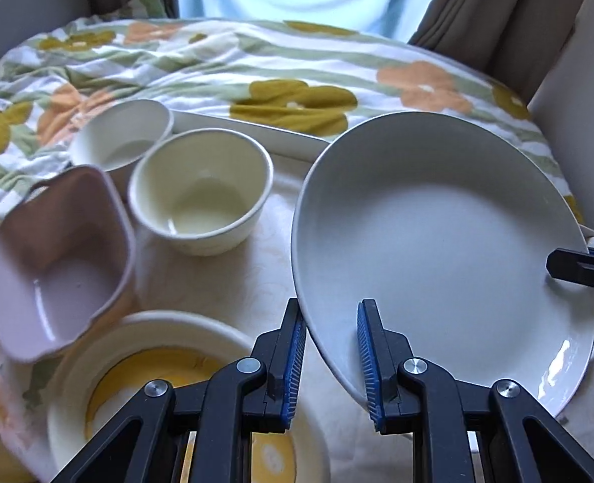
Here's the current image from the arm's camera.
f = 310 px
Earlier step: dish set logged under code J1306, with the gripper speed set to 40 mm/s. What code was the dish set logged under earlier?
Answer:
The dish set was logged under code J1306.
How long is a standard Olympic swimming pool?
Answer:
A standard Olympic swimming pool is 50 metres long.
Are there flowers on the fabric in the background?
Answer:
Yes, there are.
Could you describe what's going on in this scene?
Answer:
Several dishes are gathered on a pale surface, with a flower-patterned bedspread behind them. There are two pale bowls, a pinkish container, a plate with a yellow centre and a white plate tilted up on the right. Black gripper jaws reach in from the bottom of the view, and another dark tip is at the right edge.
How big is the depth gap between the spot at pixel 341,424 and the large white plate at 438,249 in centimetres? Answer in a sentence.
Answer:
The distance from the camera to the spot at pixel 341,424 exceeds that to the large white plate at 438,249 by 6.5 centimeters.
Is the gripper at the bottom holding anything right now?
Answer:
Its jaws are open around the edge of the tilted white plate, but it isn't clear that they are gripping it.
